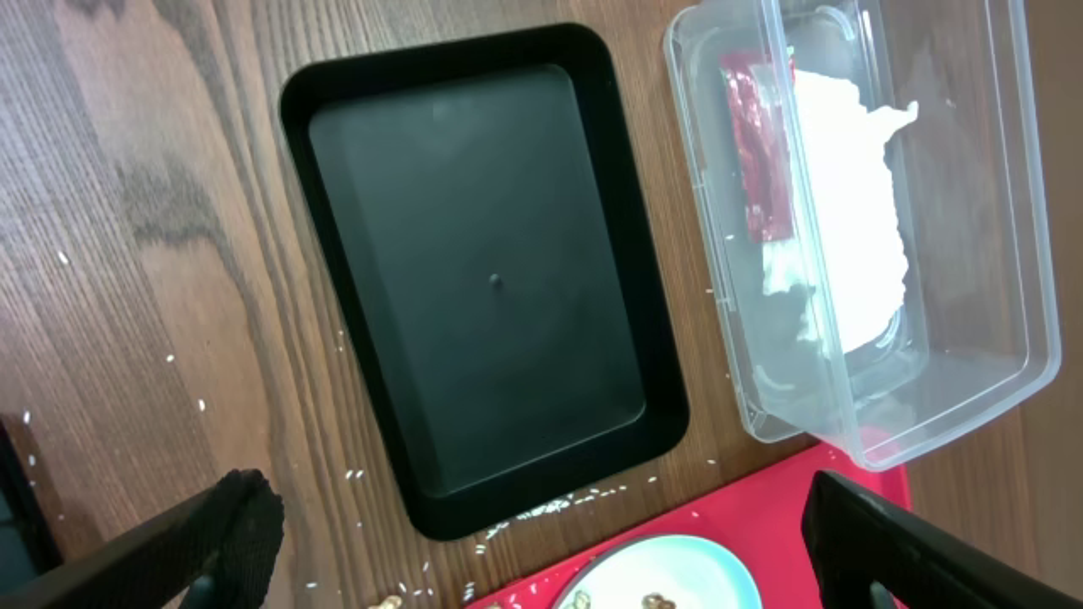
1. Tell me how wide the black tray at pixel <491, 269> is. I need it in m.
Something like 0.196 m.
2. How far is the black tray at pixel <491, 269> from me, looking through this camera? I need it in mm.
Looks like 350 mm.
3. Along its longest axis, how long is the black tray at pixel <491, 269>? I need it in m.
I make the black tray at pixel <491, 269> about 0.284 m.
